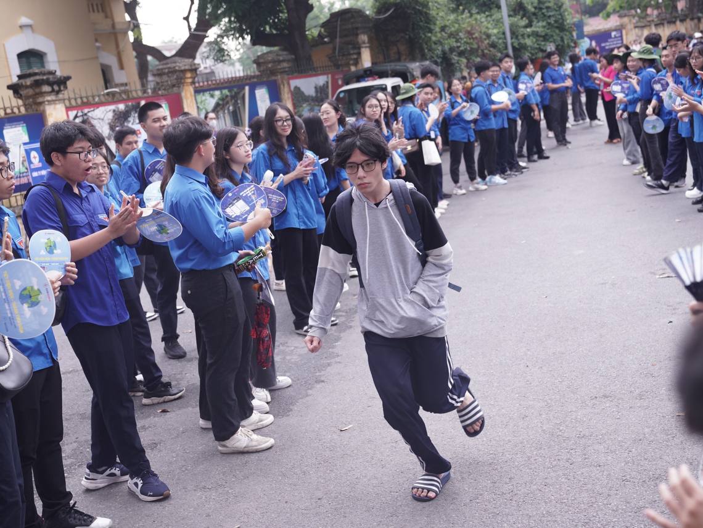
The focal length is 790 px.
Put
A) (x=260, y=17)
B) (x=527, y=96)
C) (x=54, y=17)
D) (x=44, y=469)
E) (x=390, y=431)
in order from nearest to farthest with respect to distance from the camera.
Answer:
1. (x=44, y=469)
2. (x=390, y=431)
3. (x=527, y=96)
4. (x=54, y=17)
5. (x=260, y=17)

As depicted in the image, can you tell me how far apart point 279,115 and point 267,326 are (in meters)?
2.32

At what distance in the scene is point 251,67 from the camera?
21401 millimetres

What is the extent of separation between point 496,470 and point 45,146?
2.89m

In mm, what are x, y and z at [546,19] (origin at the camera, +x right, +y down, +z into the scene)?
(7580, -9488, 30798)

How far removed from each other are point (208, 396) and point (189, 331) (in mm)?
3212

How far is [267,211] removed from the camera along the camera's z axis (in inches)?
185

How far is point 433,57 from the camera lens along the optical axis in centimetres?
2546

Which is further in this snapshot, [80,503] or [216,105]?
[216,105]

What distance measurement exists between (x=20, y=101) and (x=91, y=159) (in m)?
13.2

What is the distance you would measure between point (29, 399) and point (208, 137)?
1.77 metres

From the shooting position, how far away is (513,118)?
1508 cm

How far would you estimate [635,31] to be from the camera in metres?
48.5

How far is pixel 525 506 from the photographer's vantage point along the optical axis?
3686mm

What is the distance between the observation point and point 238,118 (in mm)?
18730

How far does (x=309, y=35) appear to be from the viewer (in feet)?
87.8

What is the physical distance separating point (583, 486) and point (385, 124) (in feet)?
22.8

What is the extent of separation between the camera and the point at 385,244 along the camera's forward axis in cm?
395

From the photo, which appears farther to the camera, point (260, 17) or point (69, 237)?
point (260, 17)

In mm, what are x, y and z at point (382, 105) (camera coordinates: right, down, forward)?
(374, -1936, 9694)

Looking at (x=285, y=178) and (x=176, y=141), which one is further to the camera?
(x=285, y=178)

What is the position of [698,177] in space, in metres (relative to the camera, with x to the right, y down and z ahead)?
(4.28, -1.06, 9.80)

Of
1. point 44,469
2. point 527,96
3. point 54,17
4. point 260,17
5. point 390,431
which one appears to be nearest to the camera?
point 44,469
